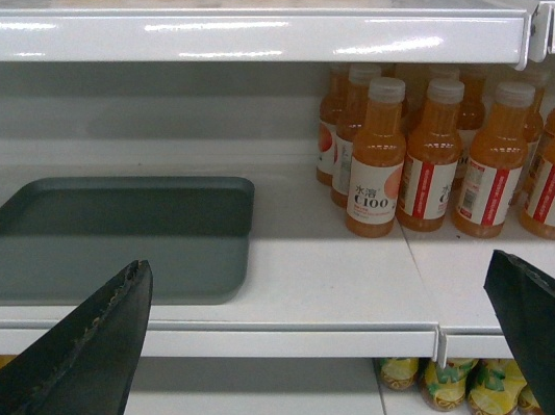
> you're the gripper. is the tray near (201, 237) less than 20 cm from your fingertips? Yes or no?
No
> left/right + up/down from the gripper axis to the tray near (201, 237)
Left: 11.3 cm and down: 25.9 cm
